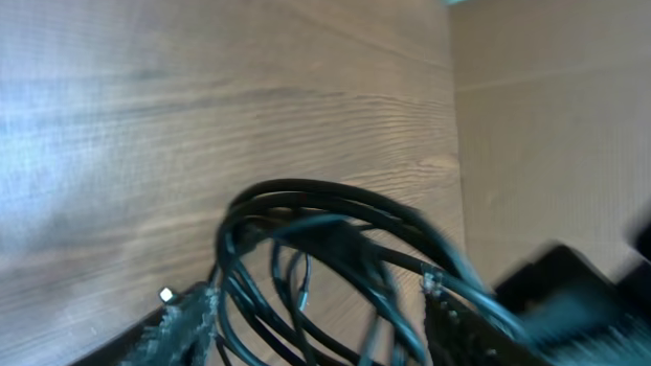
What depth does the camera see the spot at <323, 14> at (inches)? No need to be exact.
Close to 18 inches.
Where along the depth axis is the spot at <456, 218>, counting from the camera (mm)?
Maybe 850 millimeters.
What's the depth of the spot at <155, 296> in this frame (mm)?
Somewhere near 271 millimeters.
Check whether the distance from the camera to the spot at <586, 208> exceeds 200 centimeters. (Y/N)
N.
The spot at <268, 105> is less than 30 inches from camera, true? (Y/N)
Y.
